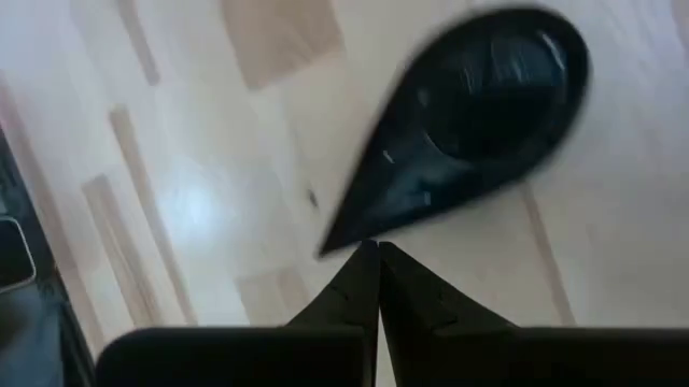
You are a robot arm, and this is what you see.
Operator: Give the depth of the surface at <446, 52> relative to the camera. Report lengths in centimetres. A rough figure will do. Don't use digits.
Robot: eleven centimetres
Operator: depth from camera for the surface at <270, 143>
Report lengths in centimetres. A rough figure will do. Don't use digits.
Robot: fourteen centimetres
Operator: The surface at <559, 294> is less than 6.8 centimetres from camera, true?
Robot: no
Operator: Quick one: the surface at <574, 218> or the surface at <226, 200>, which is farther out from the camera?
Robot: the surface at <226, 200>
